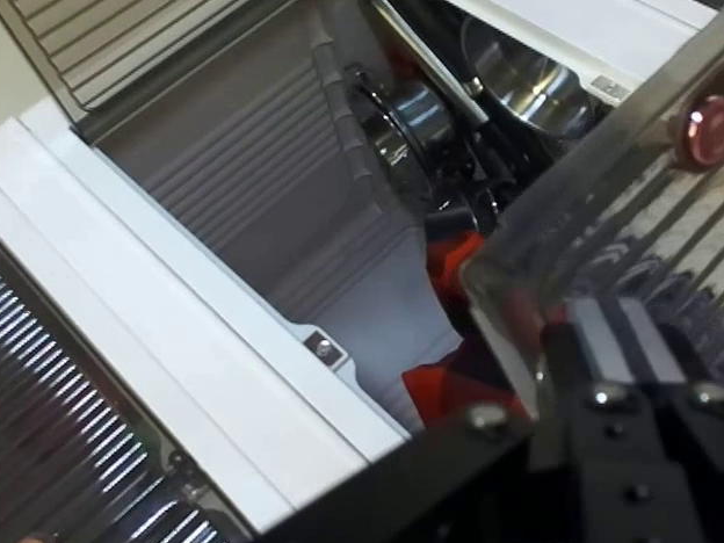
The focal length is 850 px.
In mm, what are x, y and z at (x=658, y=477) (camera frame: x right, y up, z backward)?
(35, -25, -99)

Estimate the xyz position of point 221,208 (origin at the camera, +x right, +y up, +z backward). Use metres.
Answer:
(-0.099, 0.045, -0.618)

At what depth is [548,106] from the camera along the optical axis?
50.8cm

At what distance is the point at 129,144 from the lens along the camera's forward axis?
20.66 inches

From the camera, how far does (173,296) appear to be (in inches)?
15.41

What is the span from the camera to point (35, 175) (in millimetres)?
448

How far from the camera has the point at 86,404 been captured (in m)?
0.37

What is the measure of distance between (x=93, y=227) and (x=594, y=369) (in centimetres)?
33.0

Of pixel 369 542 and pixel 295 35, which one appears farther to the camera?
pixel 295 35

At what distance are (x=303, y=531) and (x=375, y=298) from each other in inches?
23.82

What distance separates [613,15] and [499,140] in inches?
5.68

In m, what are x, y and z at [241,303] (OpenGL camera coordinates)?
(-0.052, -0.014, -0.380)

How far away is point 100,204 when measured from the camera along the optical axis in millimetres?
429

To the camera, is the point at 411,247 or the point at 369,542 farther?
the point at 411,247

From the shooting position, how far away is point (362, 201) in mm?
708

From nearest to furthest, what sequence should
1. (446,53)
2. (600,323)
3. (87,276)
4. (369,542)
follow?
(369,542) → (600,323) → (87,276) → (446,53)

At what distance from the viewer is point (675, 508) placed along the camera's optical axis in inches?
3.65

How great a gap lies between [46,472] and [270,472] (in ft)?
0.31

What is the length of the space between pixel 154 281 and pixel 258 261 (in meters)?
0.28

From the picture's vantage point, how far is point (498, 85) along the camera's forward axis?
1.732 ft

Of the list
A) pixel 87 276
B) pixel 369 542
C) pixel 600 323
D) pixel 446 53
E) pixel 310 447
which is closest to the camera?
pixel 369 542

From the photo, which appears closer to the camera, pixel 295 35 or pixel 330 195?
pixel 295 35

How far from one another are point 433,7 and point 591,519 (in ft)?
1.59
